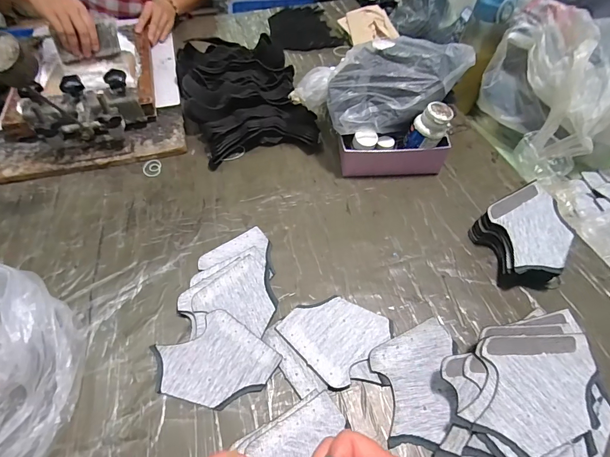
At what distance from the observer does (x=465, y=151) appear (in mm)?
625

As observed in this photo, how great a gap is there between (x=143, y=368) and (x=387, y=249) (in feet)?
1.176

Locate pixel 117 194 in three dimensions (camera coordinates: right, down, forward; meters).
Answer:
(-0.323, -0.058, 0.574)

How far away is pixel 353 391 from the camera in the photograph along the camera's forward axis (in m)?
0.392

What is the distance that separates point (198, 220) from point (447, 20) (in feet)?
2.622

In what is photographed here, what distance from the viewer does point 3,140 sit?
61.9cm

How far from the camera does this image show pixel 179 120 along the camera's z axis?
676mm

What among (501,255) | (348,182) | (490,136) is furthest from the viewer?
(490,136)

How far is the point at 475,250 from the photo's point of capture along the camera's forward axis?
51.2cm

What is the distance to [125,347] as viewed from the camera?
0.414 m

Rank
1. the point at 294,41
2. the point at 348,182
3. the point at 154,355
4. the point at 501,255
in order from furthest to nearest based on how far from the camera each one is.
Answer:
the point at 294,41 > the point at 348,182 > the point at 501,255 > the point at 154,355

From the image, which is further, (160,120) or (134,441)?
(160,120)

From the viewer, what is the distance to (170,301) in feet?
1.490

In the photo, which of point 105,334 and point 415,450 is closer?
point 415,450

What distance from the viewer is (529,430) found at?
0.348 meters

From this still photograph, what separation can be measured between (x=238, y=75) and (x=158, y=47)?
0.267 metres

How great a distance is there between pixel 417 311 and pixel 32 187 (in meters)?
0.654

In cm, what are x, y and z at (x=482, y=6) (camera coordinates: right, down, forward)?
(30.7, -38.8, 62.6)

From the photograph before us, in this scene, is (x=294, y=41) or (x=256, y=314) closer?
(x=256, y=314)

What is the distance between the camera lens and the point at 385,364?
1.332ft

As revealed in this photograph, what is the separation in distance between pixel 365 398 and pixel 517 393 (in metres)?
0.151

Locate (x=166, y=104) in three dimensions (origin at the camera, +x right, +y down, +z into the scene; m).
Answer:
(-0.287, -0.255, 0.696)

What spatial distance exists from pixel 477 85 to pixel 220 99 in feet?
1.664
